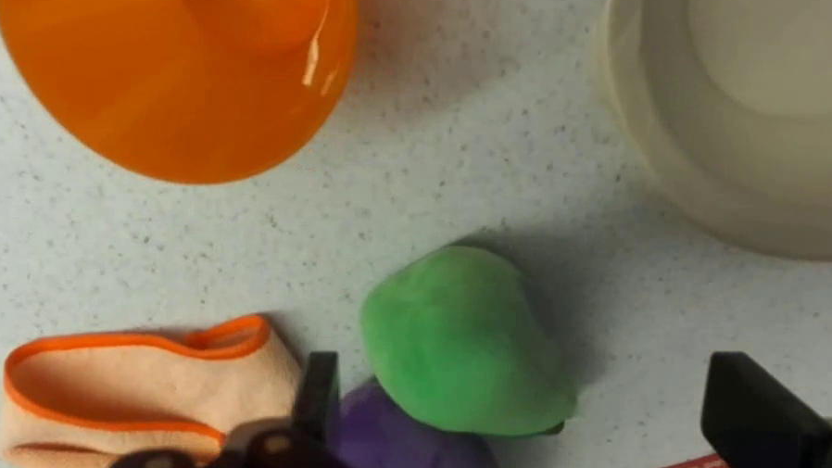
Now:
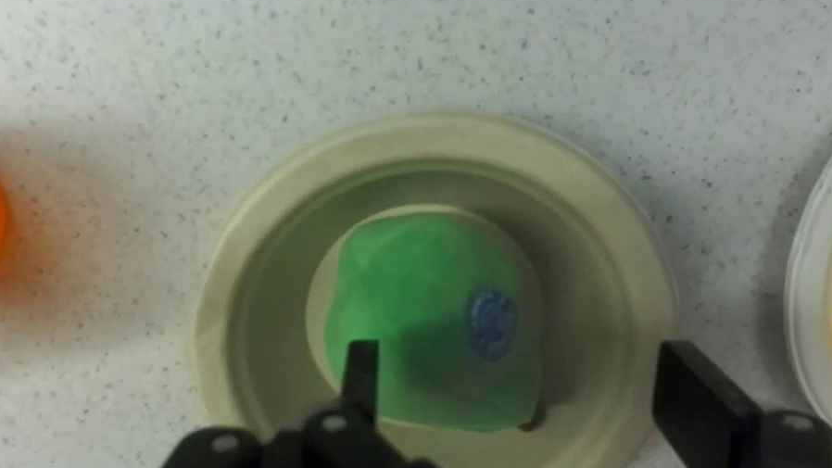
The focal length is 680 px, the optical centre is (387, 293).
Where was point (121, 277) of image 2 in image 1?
[468, 7]
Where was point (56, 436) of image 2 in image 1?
[413, 220]
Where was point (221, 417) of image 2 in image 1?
[646, 122]
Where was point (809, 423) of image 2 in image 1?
on the gripper
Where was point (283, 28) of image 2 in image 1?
out of view
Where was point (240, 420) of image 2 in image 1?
[666, 122]
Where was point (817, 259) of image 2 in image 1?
out of view
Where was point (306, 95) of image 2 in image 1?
out of view
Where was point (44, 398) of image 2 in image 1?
[397, 178]
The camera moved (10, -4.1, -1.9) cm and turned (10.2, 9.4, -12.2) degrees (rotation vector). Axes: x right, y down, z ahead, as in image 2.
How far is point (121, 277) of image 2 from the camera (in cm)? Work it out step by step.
In image 1: (468, 7)
Lens distortion: small
With the camera's turn undone = (468, 7) rotated by (-10.2, -9.4, 12.2) degrees = (398, 153)
Parallax in x = 398 − 121 = 277 px
Pixels from centre = 398 − 387 = 11 px
Depth = (focal length × move right − pixels from centre × move ahead) ÷ parallax = (680 × 10 − 11 × (-1.9)) ÷ 277 = (6800 − (-20.9)) ÷ 277 = 6820.9 ÷ 277 = 24.6 cm
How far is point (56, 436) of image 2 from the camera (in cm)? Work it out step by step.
In image 1: (413, 220)
Lens distortion: small
With the camera's turn undone = (413, 220) rotated by (-10.2, -9.4, 12.2) degrees = (304, 336)
Parallax in x = 304 − 56 = 248 px
Pixels from centre = 304 − 387 = -83 px
Depth = (focal length × move right − pixels from centre × move ahead) ÷ parallax = (680 × 10 − (-83) × (-1.9)) ÷ 248 = (6800 − 157.7) ÷ 248 = 6642.3 ÷ 248 = 26.8 cm
